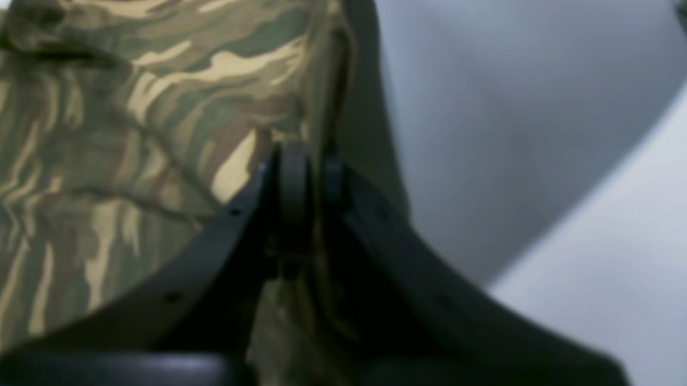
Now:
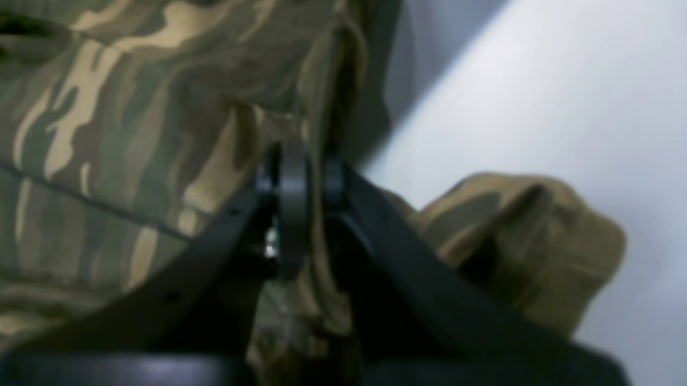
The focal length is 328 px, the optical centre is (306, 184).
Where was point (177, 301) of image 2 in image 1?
on the gripper
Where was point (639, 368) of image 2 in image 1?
out of view
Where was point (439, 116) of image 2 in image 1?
hidden
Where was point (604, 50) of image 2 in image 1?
[579, 315]
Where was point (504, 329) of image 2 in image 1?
on the gripper
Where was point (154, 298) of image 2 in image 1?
on the gripper
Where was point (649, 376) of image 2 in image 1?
out of view
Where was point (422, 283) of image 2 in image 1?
on the gripper
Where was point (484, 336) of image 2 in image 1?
on the gripper
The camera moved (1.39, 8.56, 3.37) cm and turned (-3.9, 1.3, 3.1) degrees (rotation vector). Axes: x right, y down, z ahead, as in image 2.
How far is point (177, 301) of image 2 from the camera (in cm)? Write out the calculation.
In image 1: it moves with the camera, so can't triangulate
Depth ≈ 5.7 cm
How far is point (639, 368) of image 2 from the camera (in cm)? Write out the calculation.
In image 1: out of view, so can't triangulate
Depth ≈ 10.3 cm
